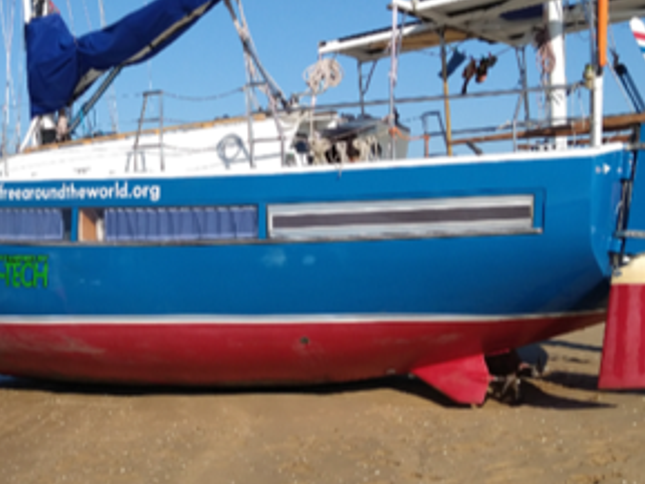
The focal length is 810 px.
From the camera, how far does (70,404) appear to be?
382 inches

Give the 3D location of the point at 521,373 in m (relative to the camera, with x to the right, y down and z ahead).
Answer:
(2.39, 1.63, 10.74)

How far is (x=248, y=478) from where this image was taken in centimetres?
645

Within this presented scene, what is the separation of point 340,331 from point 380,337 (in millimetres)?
432

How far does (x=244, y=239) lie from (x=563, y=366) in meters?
5.60

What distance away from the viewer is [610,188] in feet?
28.4

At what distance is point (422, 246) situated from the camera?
339 inches

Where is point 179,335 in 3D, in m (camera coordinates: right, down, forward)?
(-1.62, 1.06, 9.06)

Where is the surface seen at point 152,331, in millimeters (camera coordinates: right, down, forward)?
(-1931, 1017, 9085)

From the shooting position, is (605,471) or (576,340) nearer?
(605,471)

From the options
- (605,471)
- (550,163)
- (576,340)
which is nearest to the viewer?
(605,471)

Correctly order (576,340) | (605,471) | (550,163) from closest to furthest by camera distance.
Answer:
(605,471) < (550,163) < (576,340)

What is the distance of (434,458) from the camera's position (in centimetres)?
694

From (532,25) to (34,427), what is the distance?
8.55 meters

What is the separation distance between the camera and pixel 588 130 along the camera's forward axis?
975cm

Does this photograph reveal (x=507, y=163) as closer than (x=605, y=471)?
No

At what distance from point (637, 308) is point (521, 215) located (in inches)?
56.4

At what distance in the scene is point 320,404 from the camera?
9331 millimetres

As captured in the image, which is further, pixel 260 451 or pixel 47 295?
pixel 47 295

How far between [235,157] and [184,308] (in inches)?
81.4

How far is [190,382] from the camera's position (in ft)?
31.4

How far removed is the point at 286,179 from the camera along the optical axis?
868 cm

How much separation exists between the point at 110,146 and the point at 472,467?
235 inches
